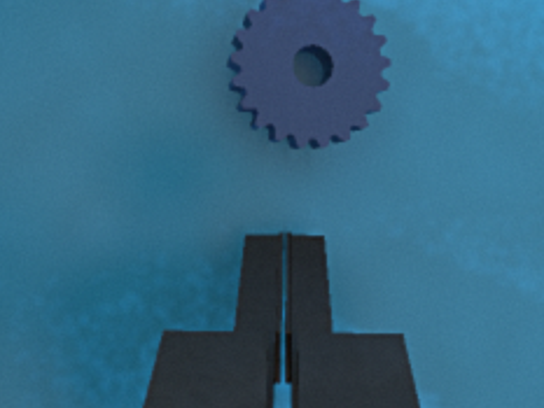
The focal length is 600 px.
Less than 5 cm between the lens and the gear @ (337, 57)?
no
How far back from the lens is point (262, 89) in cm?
Estimated at 12.1 cm.
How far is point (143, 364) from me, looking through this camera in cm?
I'd say 13.0 cm.
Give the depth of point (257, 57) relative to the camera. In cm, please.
Estimated at 12.1 cm.
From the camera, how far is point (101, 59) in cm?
Approximately 12.4 cm.
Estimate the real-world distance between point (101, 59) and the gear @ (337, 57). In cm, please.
I'd say 4.9 cm.
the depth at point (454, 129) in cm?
That's 13.7 cm.
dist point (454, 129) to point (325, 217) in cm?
Looks like 3.7 cm.
